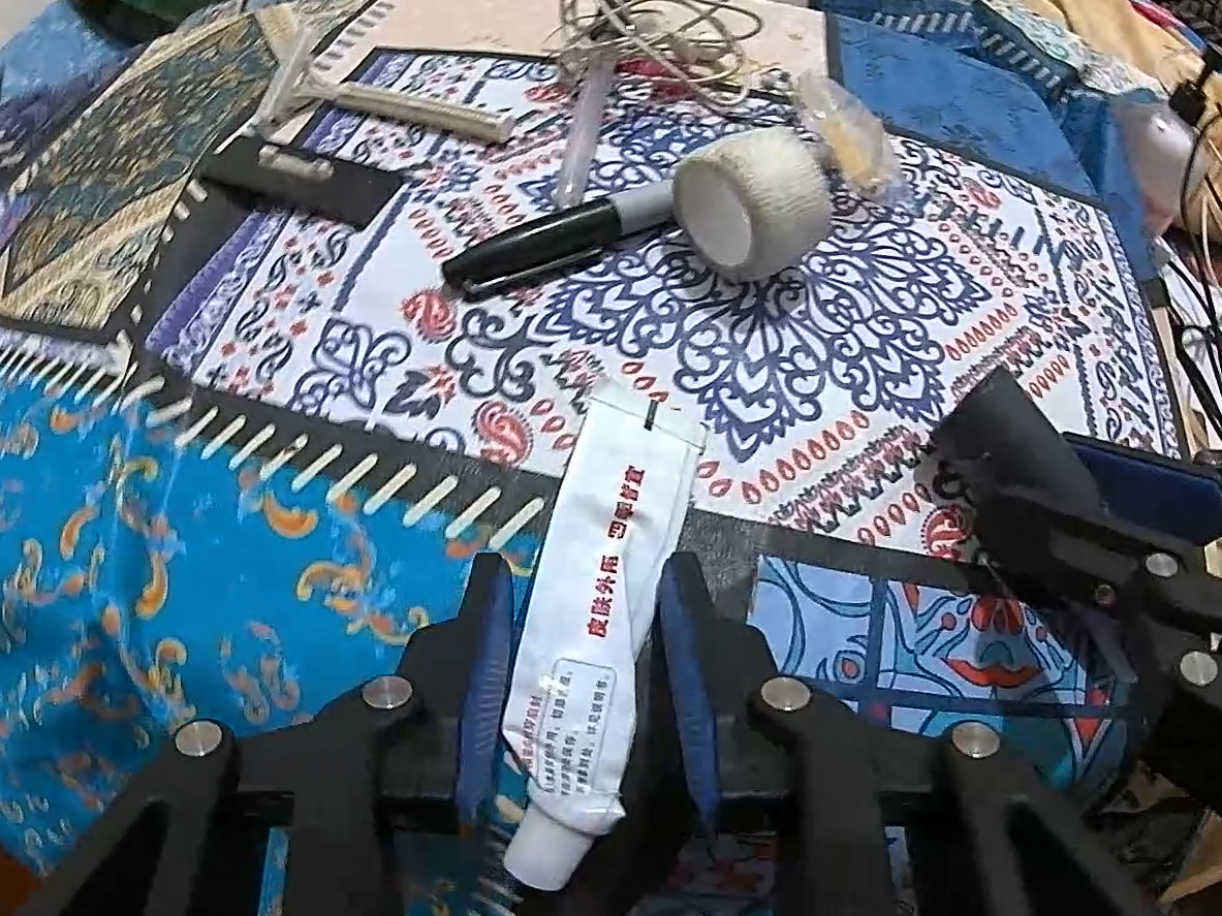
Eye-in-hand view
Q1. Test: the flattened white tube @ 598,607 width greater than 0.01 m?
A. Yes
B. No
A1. A

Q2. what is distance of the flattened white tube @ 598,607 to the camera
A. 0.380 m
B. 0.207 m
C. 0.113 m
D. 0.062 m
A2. C

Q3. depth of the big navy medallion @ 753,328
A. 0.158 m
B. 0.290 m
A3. A

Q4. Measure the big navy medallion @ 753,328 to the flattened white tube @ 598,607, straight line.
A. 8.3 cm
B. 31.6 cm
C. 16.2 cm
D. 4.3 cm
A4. A

